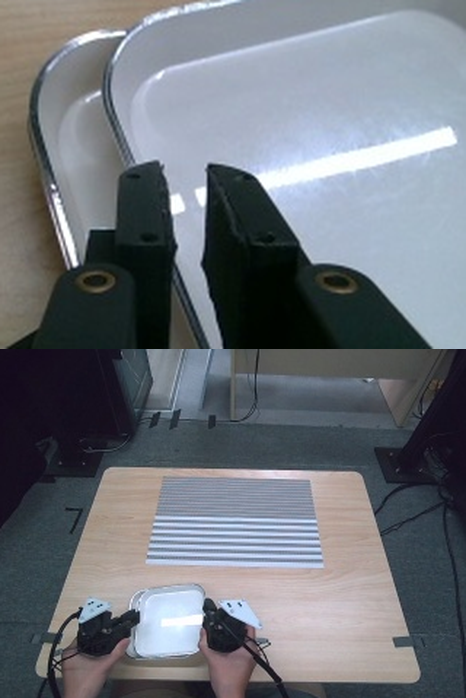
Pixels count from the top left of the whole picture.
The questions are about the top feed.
- How far is the top tray at x=383, y=133 from where the picture was taken? I need it in millimeters. A rough figure will do. Number only.
= 194
- Report the depth value at the point at x=19, y=109. I need it in millimeters. A rough figure will do. Number only.
= 146
- Camera-to-point at x=174, y=147 range? I need it in millimeters. A rough figure will do. Number only.
= 162
- The point at x=451, y=332 further away than the point at x=424, y=136?
= No
- Find the distance between the point at x=124, y=79 and the camera. I need it in millimeters. A rough figure will do. Number only.
= 156
- Work out how far the point at x=282, y=16 is from the camera's viewpoint. I need it in millimeters. A rough figure will do. Number only.
= 182
- Now find how far the point at x=19, y=109 is from the top tray at x=383, y=133. I need it in millimeters. A rough figure will do. Number only.
= 131
- If I'm looking through this camera, how far away is the point at x=44, y=197? I need it in millimeters. A rough figure will do. Number only.
= 136
